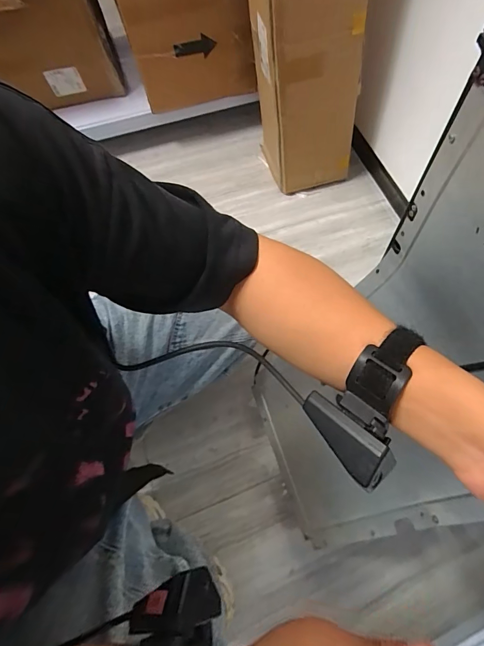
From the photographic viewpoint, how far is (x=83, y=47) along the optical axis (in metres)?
0.873

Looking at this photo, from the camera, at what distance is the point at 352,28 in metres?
0.662

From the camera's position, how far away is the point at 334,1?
605mm

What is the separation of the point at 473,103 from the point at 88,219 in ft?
0.931

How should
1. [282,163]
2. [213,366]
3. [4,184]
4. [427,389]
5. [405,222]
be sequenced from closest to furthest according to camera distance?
[4,184] < [427,389] < [405,222] < [213,366] < [282,163]

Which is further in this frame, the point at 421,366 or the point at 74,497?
the point at 74,497

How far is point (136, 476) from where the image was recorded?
1.930ft

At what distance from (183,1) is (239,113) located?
40.2 centimetres

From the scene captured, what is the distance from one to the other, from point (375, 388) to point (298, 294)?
85mm

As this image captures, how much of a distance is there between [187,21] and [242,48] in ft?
0.492

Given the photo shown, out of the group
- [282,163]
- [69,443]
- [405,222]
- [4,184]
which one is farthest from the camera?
[282,163]

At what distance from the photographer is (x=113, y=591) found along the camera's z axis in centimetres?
42.4

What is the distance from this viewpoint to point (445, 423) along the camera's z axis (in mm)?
233

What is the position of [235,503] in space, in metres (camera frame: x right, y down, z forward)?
(-0.002, 0.336, 0.818)

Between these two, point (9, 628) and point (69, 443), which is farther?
point (9, 628)

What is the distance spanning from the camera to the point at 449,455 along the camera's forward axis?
0.238m

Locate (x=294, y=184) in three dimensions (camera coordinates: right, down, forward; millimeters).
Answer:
(150, -392, 1018)

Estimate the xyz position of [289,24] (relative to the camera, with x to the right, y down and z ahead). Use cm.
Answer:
(9.3, -58.3, 65.9)

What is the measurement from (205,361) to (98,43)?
84.0cm

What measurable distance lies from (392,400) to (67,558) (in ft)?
0.893

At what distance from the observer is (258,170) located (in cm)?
110.2

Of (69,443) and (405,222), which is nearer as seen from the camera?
(69,443)

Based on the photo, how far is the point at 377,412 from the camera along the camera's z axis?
26.8cm
